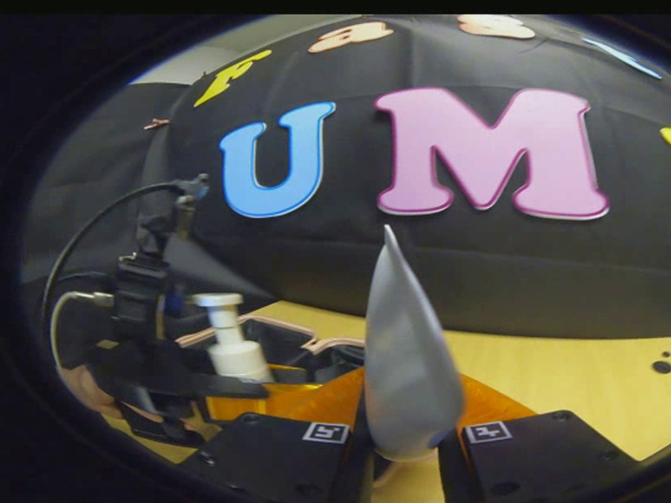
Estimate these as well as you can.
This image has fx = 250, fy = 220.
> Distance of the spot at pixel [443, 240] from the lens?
37.2 cm.
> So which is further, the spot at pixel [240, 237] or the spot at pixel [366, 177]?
The spot at pixel [240, 237].
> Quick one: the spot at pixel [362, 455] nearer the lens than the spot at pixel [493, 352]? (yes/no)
Yes.
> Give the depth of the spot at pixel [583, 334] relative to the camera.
25.7 cm.
